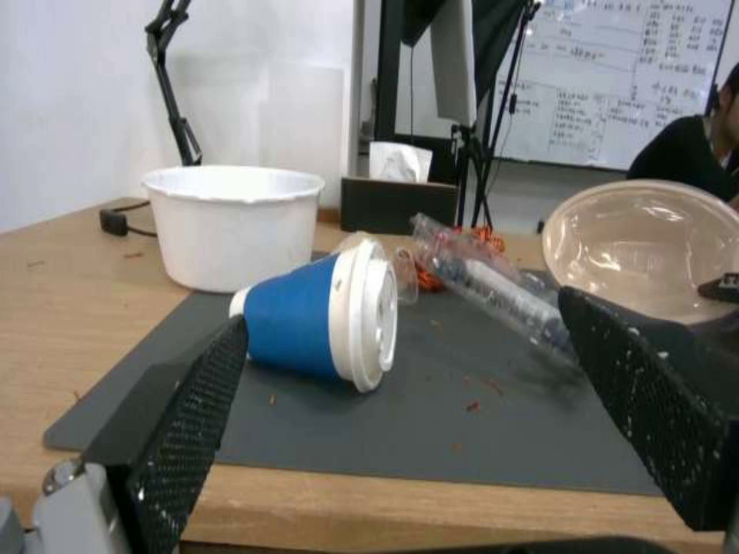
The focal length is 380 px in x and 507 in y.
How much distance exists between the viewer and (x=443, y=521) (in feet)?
0.67

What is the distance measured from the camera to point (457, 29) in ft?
4.07

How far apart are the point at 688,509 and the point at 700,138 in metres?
1.99

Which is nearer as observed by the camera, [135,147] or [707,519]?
[707,519]

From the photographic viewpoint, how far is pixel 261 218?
1.346 ft

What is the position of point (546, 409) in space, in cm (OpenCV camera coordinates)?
(14.0, 7.7, 29.2)

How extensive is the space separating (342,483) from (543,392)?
0.613ft

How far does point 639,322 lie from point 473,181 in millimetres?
2620

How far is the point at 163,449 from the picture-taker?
73mm

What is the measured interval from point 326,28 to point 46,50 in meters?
0.57

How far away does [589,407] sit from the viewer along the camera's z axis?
11.75 inches

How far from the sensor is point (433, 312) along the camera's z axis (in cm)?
42.9

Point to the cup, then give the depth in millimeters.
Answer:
(324, 315), 259 millimeters

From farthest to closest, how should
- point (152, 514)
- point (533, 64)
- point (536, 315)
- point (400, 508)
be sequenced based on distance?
point (533, 64)
point (536, 315)
point (400, 508)
point (152, 514)

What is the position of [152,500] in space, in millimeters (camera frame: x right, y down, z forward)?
(-41, 31, 70)

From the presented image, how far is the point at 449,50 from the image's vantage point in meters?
1.34

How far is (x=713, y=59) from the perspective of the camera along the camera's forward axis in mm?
2386
